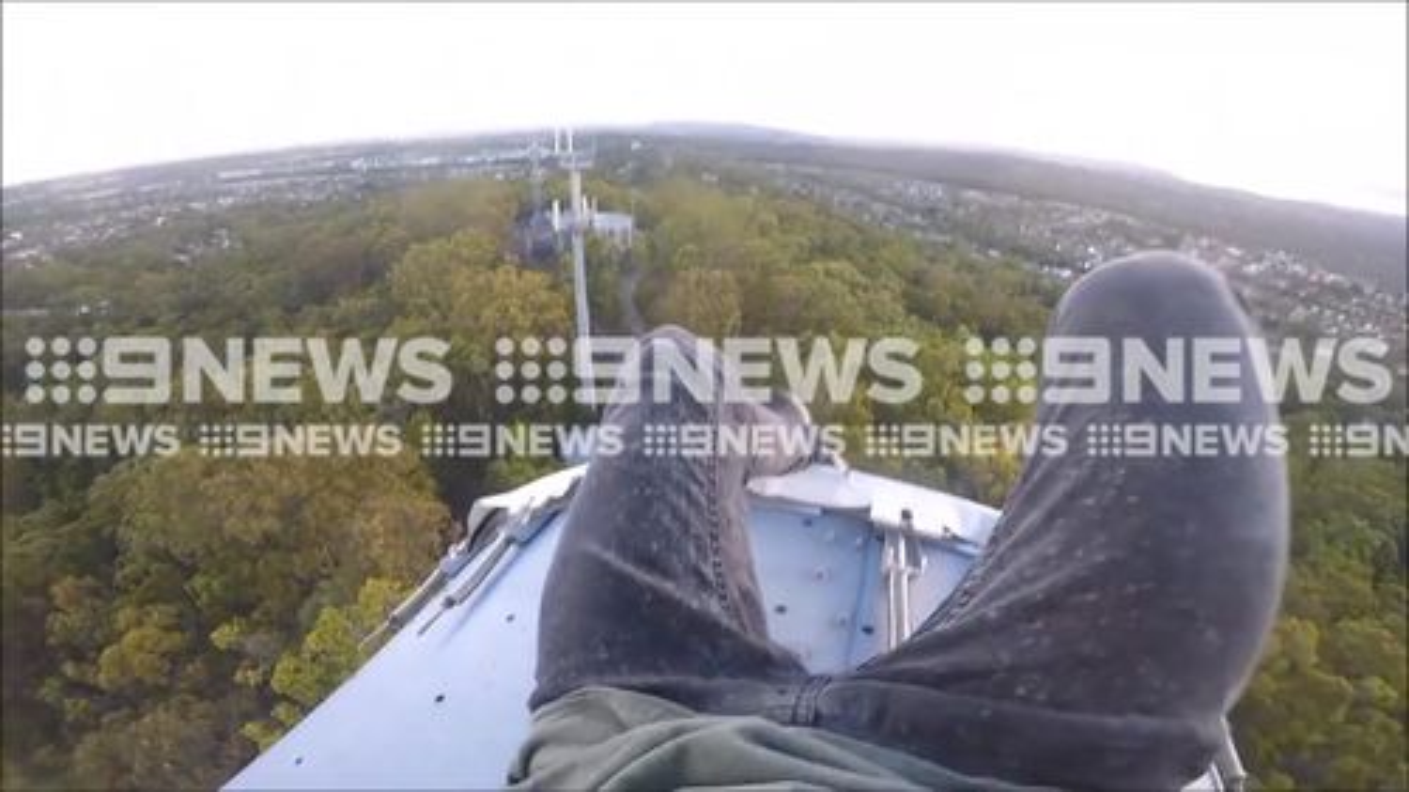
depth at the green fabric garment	119.5 centimeters
